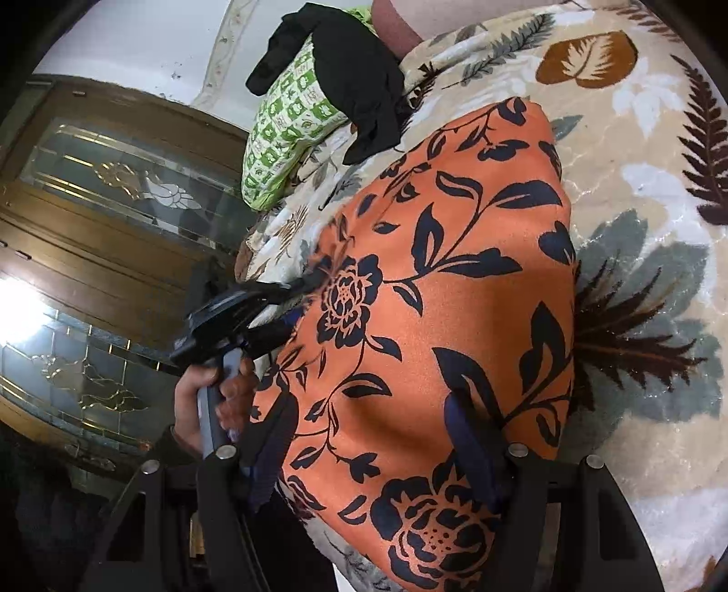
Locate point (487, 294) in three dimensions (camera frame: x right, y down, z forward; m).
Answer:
(0.050, -0.011, 0.110)

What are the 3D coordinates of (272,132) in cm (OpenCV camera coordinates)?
(-20.1, -39.0, 45.9)

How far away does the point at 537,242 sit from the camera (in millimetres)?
101

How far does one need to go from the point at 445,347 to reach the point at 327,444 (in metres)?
0.089

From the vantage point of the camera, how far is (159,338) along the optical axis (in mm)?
876

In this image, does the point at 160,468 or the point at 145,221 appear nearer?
the point at 160,468

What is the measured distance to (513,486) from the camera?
6.1cm

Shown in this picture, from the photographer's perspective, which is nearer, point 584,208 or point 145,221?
point 584,208

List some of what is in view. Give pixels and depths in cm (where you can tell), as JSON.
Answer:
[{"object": "leaf-pattern blanket", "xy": [637, 205]}, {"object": "green-checked pillow", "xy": [291, 132], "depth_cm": 44.9}]

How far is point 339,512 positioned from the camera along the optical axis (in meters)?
0.127

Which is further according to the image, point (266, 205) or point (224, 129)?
point (224, 129)

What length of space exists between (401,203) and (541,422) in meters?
0.145

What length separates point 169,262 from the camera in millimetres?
878

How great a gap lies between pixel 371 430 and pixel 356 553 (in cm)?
14.1

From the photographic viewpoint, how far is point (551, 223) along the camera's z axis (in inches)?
3.91

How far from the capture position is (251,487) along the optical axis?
6.6 cm

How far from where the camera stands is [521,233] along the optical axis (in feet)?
0.346

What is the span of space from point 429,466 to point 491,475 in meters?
0.047
